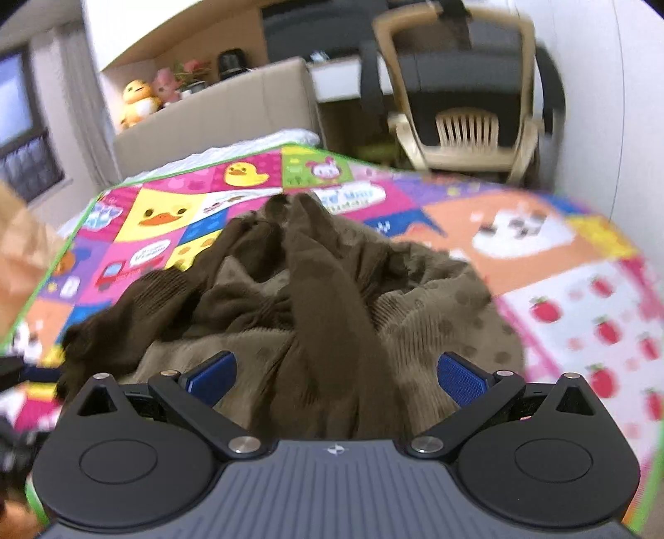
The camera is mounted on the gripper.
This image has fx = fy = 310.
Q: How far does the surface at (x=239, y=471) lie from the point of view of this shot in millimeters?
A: About 48 mm.
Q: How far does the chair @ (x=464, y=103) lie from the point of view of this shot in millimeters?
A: About 713 mm.
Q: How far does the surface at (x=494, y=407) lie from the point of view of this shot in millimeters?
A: About 67 mm.
